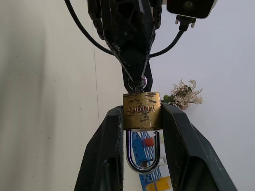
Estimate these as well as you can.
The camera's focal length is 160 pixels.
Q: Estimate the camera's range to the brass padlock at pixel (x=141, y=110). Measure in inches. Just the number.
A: 3.7
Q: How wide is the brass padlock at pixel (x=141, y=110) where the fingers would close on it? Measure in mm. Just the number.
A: 22
